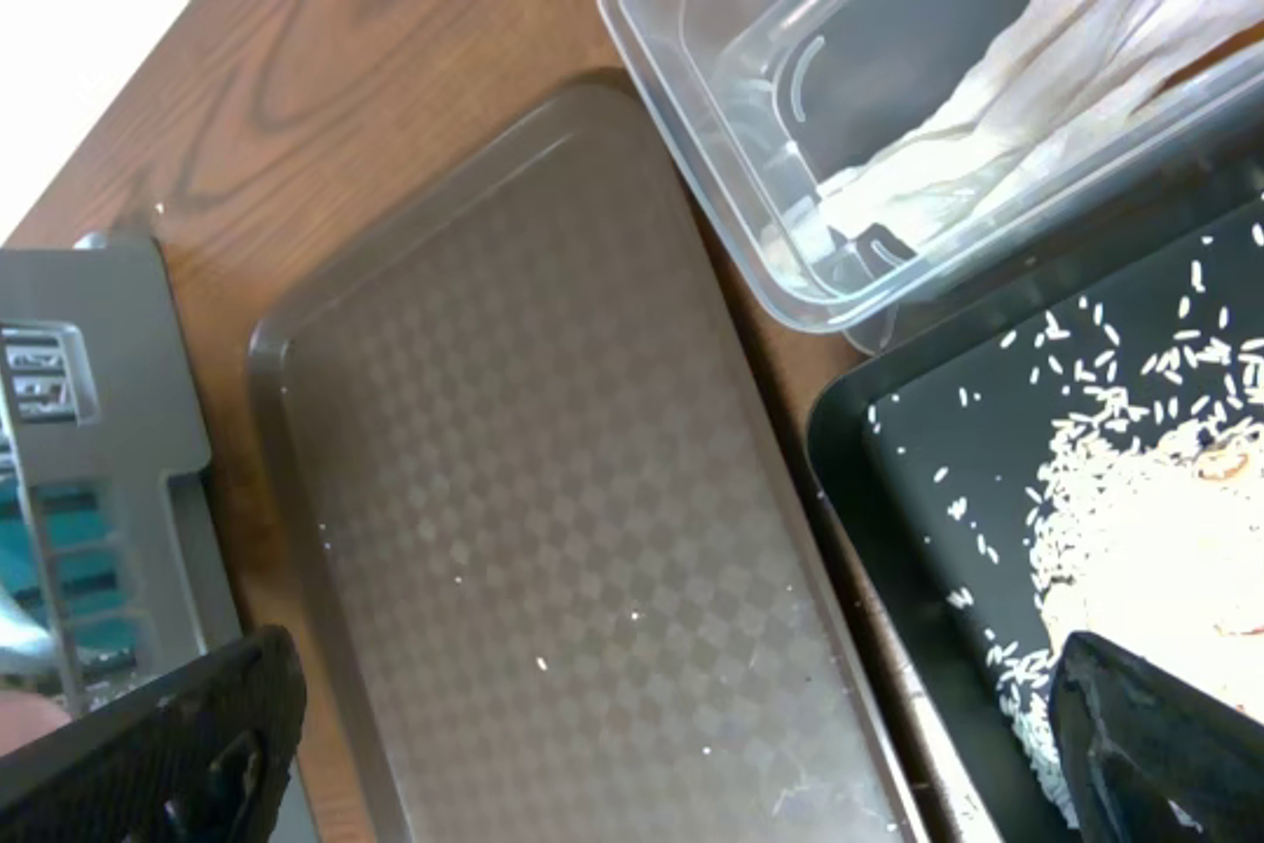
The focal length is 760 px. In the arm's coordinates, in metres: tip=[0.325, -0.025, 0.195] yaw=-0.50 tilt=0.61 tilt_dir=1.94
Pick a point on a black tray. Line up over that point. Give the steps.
Black tray: at (1124, 249)
Spot straight below the gripper: (936, 493)
Offset right in the picture ≈ 0.057 m
Offset up in the picture ≈ 0.081 m
Picture right, in the arm's axes = (cos(yaw), sin(yaw)) = (cos(-0.50), sin(-0.50)) = (0.878, -0.479)
Picture up, in the arm's axes = (-sin(yaw), cos(yaw)) = (0.479, 0.878)
Move = offset right * picture right + offset up * picture up = 0.057 * (0.878, -0.479) + 0.081 * (0.479, 0.878) = (0.089, 0.044) m
Target = tip + move = (0.325, -0.025) + (0.089, 0.044) = (0.414, 0.019) m
Length of the move = sqrt(0.089^2 + 0.044^2) = 0.099 m
Lined up to begin with (within 0.02 m)? 0.099 >= 0.02, so no
